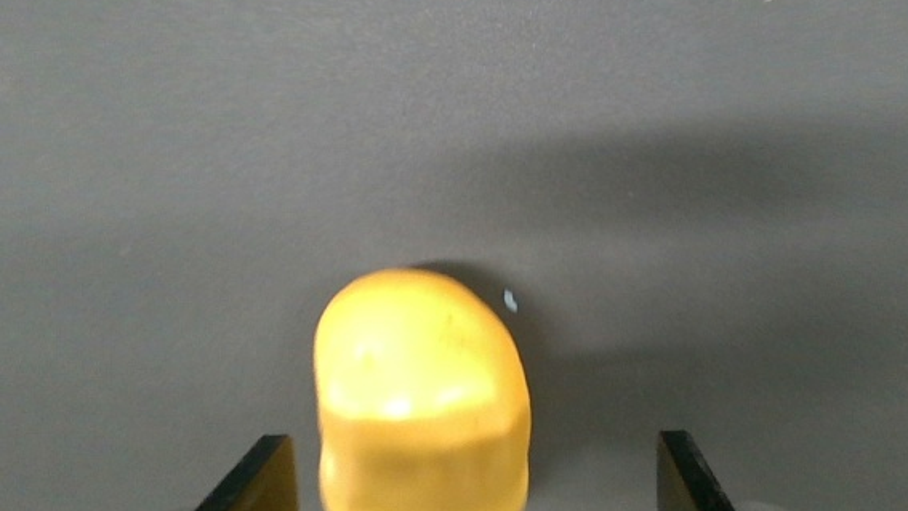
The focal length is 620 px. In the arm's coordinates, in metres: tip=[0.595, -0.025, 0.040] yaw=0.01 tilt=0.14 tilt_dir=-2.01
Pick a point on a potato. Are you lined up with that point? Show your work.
Potato: at (420, 426)
Where the gripper would land: (480, 465)
Error right in the image: about -0.015 m
Error up in the image: about 0.013 m
Image right, in the arm's axes = (cos(yaw), sin(yaw)) = (cos(0.01), sin(0.01)) = (1.000, 0.010)
Image up, in the arm's axes = (-sin(yaw), cos(yaw)) = (-0.010, 1.000)
Move = error right * image right + error up * image up = -0.015 * (1.000, 0.010) + 0.013 * (-0.010, 1.000) = (-0.015, 0.013) m
Goal = tip + move = (0.595, -0.025) + (-0.015, 0.013) = (0.580, -0.012) m
Distance to move = sqrt((-0.015)^2 + 0.013^2) = 0.01985 m
Lined up (within 0.02 m)? 0.01985 < 0.02, so yes
